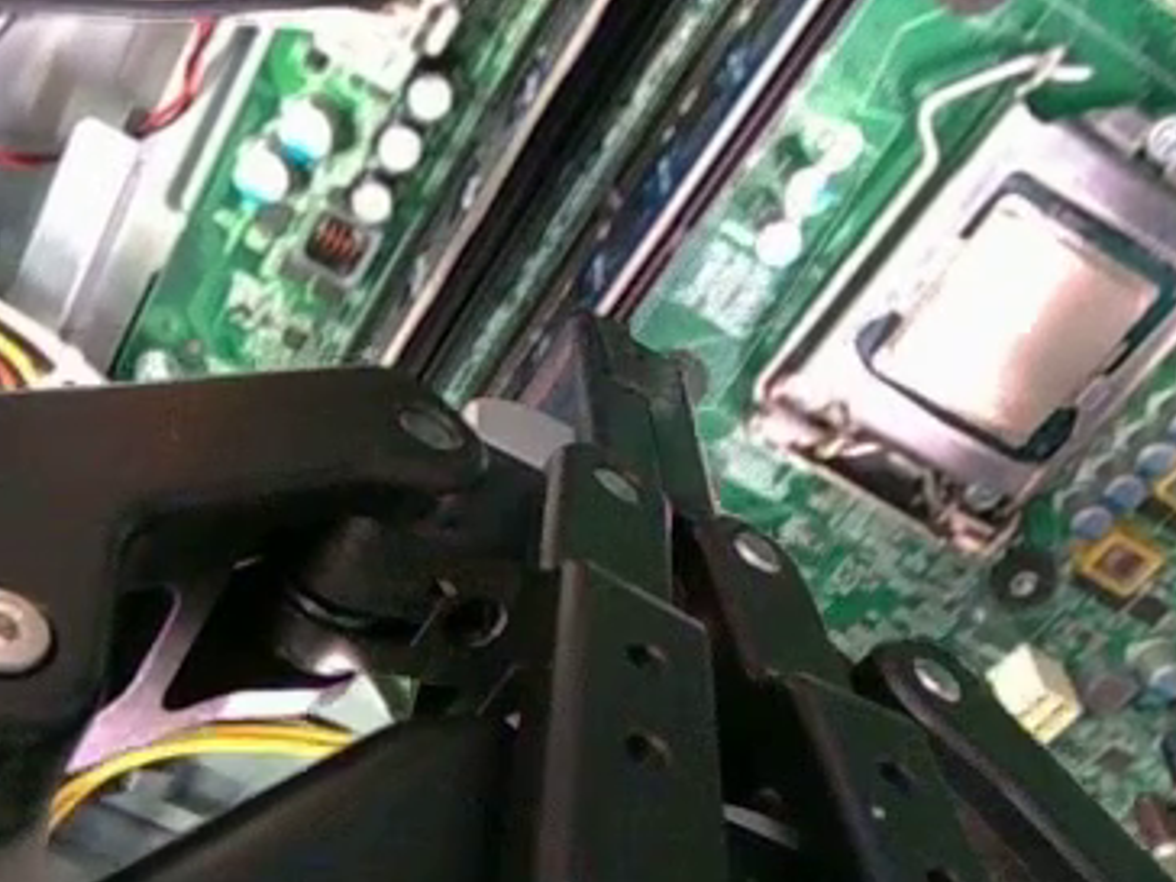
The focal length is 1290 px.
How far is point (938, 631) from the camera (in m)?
0.234
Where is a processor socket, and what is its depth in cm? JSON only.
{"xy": [983, 334], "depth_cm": 19.7}
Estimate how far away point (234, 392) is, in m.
0.108
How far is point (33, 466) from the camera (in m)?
0.088
